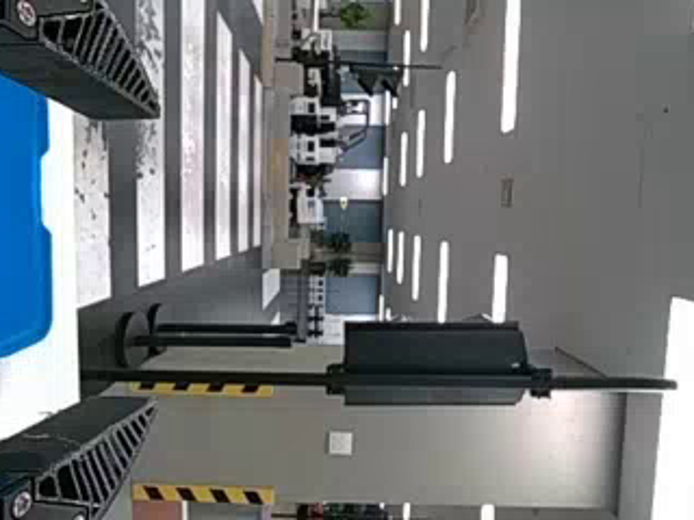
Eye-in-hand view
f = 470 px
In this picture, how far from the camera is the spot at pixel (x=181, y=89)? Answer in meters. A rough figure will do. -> 3.22 m
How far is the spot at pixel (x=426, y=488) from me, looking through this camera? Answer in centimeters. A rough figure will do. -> 256 cm
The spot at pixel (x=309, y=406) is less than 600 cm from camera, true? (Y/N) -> Y
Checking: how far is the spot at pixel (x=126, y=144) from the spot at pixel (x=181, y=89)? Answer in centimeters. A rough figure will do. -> 98 cm
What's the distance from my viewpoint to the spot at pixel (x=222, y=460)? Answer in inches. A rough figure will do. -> 99 in
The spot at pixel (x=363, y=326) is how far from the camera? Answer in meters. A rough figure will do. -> 1.86 m
